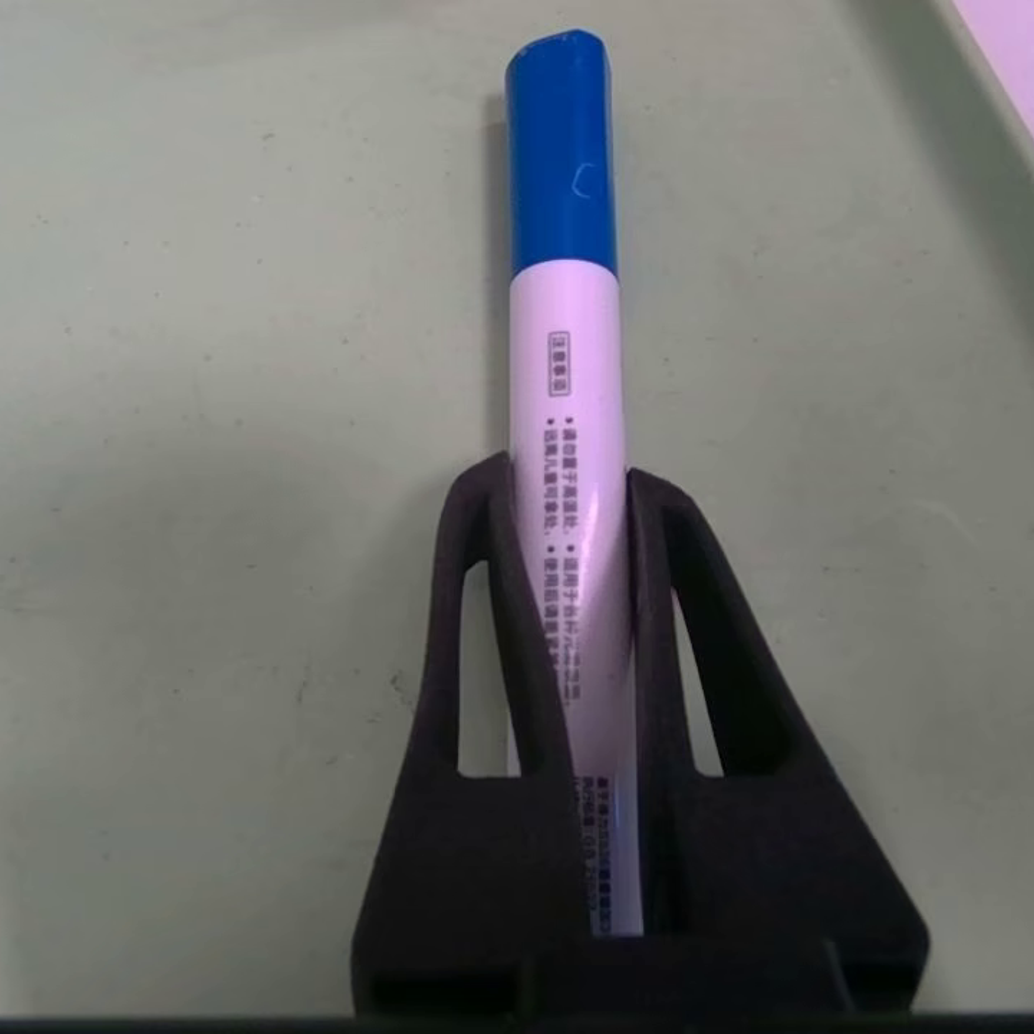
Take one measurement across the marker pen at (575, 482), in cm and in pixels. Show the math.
Real span ≈ 1.3 cm
Opposite edges: (516, 485), (623, 481)
Apparent span = √((623 - 516)² + (485 - 481)²) = 107 px
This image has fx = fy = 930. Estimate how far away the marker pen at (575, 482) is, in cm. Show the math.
Depth = focal length × real span / apparent span = 930 × 1.3 / 107 = 11.3 cm
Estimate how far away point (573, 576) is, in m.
0.109
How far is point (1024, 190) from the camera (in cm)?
14.0
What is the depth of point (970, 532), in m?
0.129
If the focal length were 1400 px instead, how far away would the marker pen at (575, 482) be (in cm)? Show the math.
Depth = focal length × real span / apparent span = 1400 × 1.3 / 107 = 17.0 cm
